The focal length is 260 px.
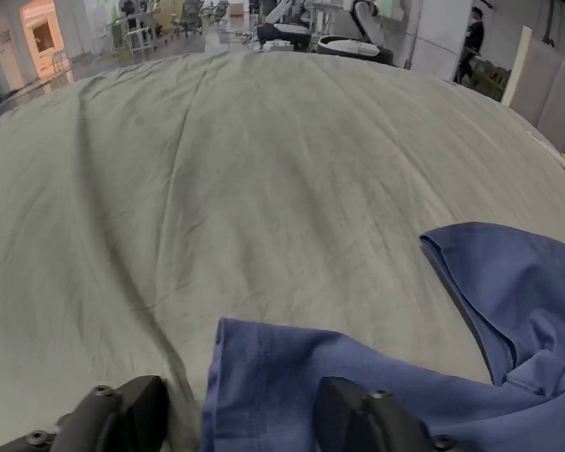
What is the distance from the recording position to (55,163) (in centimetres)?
23.3

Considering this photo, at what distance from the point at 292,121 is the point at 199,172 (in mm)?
143

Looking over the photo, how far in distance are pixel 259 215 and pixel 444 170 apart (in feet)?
0.766

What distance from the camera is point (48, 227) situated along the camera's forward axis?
0.163 meters

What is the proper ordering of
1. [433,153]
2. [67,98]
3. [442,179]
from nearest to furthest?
[442,179] < [433,153] < [67,98]

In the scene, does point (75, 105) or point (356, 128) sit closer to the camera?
point (356, 128)

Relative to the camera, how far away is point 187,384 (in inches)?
4.05

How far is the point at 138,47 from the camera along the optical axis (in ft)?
11.317

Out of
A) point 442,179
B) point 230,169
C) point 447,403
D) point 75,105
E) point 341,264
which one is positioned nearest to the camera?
point 447,403

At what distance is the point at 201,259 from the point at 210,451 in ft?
0.362

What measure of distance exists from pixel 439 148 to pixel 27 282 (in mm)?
467

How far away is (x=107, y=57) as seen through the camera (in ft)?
11.984

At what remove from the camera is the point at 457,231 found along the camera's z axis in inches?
7.15

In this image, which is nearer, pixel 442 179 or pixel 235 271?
pixel 235 271

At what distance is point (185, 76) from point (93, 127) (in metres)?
0.230

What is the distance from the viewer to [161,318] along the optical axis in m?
0.125

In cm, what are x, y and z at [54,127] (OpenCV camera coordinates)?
(-38.5, -19.7, 31.8)

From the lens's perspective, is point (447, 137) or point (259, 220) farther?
point (447, 137)

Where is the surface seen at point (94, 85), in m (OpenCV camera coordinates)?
(-0.447, -0.382, 0.480)

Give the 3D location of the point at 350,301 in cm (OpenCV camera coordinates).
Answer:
(4.1, 4.3, 14.5)

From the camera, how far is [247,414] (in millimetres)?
95

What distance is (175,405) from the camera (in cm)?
9.5

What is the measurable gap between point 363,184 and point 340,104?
19.9 cm
